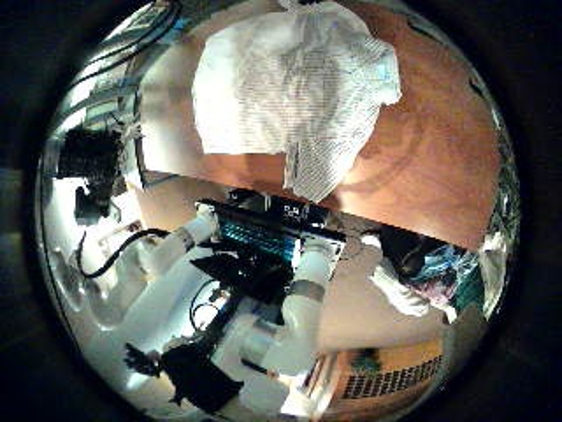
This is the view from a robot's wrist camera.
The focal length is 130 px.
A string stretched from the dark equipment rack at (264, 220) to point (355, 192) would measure 11.1 inches.
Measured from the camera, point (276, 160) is 10.5 inches away.
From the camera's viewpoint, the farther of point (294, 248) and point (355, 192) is point (294, 248).
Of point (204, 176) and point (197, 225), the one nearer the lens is point (204, 176).
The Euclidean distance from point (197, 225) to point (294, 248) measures 14.5 inches.
